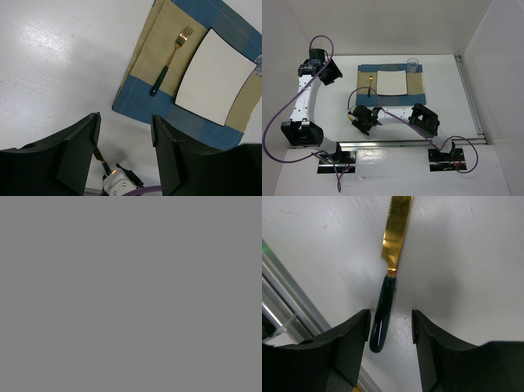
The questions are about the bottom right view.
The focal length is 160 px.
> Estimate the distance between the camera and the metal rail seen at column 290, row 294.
16.3 centimetres
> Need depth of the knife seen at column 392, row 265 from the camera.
13.4 centimetres
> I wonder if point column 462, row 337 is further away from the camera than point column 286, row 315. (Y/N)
N
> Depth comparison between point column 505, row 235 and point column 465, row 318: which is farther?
Point column 465, row 318
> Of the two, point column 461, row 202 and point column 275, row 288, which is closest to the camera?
Point column 461, row 202
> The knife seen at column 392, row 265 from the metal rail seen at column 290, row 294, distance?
11.2 centimetres
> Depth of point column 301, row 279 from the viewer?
15.4 centimetres
